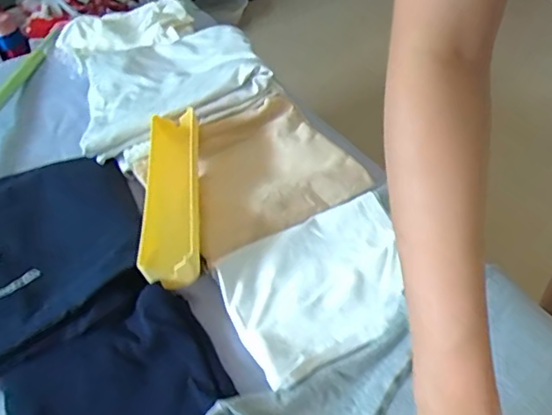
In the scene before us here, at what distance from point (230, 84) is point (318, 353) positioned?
0.40 m

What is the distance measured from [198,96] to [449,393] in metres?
0.53

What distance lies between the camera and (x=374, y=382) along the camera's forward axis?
0.47 meters

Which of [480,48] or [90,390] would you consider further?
[90,390]

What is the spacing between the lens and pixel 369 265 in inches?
21.46

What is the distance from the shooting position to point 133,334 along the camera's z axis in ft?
1.65

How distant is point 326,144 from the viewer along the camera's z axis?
67.8 cm

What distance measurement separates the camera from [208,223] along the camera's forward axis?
22.89 inches

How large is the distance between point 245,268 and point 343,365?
15.0cm

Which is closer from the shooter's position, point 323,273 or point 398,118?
point 398,118

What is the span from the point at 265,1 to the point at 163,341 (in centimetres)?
176.4

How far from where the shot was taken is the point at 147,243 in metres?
0.55

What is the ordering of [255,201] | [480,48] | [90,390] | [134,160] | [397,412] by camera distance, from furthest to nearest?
[134,160] → [255,201] → [90,390] → [397,412] → [480,48]

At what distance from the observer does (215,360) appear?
487 millimetres

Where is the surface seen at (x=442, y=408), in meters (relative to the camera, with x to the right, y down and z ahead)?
(0.096, 0.115, 0.294)

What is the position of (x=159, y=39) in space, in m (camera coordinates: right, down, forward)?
(-0.195, -0.282, 0.889)

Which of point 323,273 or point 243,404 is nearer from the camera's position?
point 243,404

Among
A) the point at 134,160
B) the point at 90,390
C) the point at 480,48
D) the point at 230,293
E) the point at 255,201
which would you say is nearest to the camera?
the point at 480,48

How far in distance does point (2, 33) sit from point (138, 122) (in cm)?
94.7

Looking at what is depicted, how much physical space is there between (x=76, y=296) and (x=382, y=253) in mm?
309

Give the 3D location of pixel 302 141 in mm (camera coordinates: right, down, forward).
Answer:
(35, -88, 693)

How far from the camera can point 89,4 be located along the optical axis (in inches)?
56.44

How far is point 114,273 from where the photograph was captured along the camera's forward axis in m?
0.52
